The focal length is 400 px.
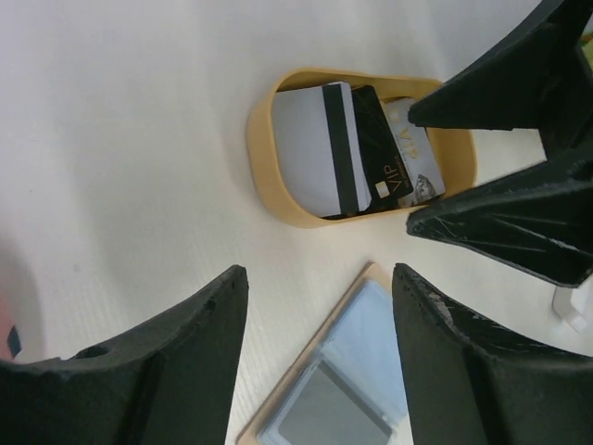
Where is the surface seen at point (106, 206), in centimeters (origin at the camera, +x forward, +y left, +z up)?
(23.0, 10.6, 0.9)

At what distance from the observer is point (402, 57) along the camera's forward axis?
0.360 m

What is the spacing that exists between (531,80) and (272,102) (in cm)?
15.4

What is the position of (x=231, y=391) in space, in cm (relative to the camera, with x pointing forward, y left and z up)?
(11.9, 1.9, -5.0)

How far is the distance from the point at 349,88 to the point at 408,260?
0.495ft

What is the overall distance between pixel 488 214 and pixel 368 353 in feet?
0.537

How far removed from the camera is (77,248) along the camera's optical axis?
22.1cm

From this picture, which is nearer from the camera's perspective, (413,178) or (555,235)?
(555,235)

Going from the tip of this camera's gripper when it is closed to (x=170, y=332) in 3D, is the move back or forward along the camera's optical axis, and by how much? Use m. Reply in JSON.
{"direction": "back", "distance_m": 0.062}

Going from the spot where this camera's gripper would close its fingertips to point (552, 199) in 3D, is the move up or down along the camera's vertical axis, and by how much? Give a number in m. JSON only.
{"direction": "up", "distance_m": 0.028}

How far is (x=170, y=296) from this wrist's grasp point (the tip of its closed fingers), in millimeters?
125

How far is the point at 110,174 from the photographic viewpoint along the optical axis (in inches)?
9.19

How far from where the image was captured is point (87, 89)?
0.765ft

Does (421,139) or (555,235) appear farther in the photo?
(421,139)

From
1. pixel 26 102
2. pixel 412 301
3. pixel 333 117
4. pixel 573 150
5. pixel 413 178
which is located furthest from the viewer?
pixel 413 178

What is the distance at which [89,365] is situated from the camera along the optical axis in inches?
2.49

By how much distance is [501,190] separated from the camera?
157 mm

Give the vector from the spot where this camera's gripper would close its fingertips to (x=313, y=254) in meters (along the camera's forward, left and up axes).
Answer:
(0.141, -0.004, -0.004)

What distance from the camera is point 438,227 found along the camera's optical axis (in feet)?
0.599

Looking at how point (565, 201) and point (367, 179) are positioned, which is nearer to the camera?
point (565, 201)

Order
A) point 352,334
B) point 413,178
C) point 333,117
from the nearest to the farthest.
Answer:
point 333,117, point 352,334, point 413,178

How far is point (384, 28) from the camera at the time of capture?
1.160ft

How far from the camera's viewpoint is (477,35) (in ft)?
1.383

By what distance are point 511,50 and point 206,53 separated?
187 millimetres

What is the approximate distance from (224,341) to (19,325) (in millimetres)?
150

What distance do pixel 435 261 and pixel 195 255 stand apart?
8.25 inches

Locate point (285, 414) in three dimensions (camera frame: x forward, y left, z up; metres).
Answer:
(0.252, 0.006, -0.121)
